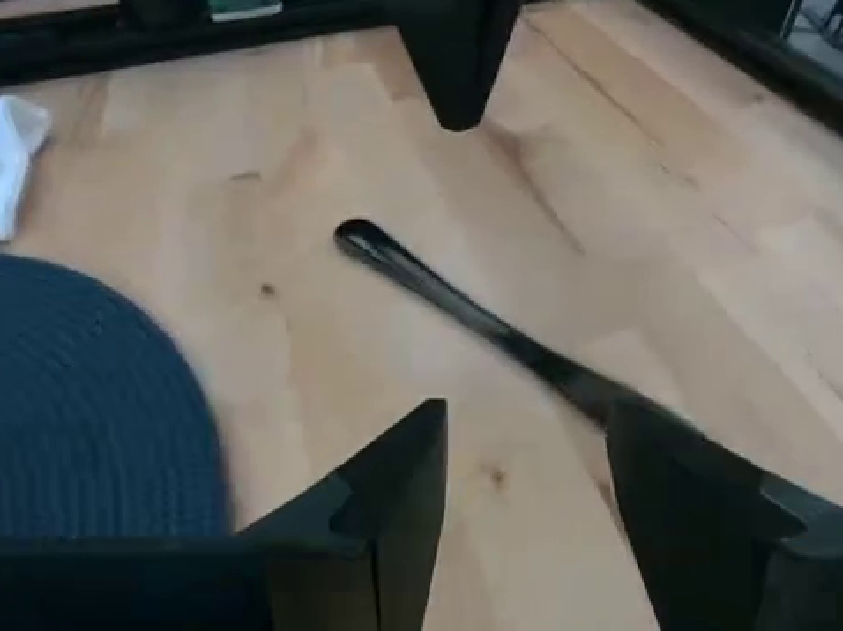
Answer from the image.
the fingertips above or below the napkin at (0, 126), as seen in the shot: below
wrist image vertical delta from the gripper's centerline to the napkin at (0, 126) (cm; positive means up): 5
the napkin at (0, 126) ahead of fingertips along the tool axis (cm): 23
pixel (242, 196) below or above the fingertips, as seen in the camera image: above
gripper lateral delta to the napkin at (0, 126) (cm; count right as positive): -27
